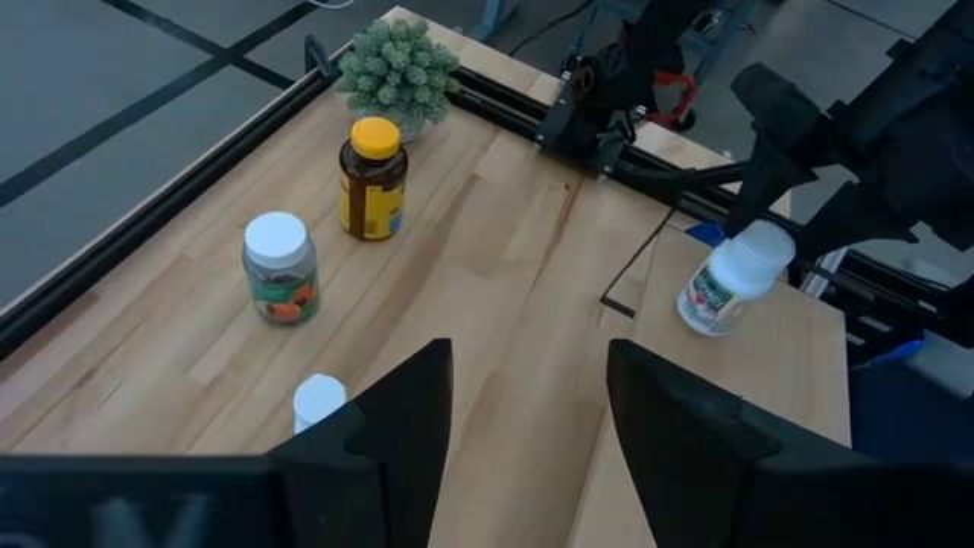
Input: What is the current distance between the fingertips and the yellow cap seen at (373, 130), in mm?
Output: approx 437 millimeters
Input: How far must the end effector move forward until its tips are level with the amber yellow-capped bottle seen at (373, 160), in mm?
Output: Approx. 408 millimeters.
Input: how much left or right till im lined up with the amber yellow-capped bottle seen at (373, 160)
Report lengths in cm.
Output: Probably 12.9 centimeters left.
